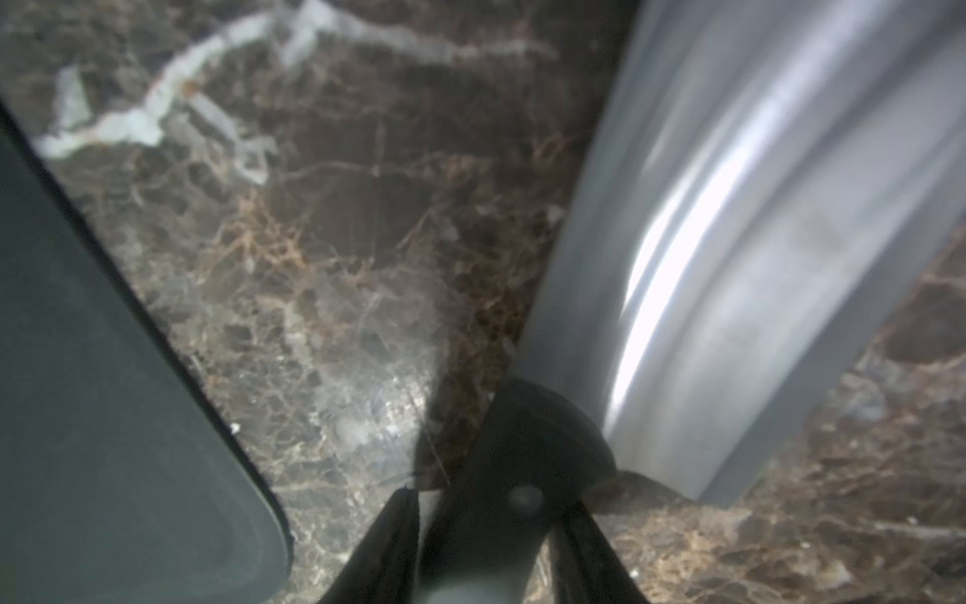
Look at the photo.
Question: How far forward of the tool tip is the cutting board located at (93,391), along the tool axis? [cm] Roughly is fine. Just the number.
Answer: 1

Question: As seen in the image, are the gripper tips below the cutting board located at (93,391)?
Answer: yes

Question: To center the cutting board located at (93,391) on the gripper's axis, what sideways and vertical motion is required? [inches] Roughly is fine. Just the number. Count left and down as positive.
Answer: (+4, -1)

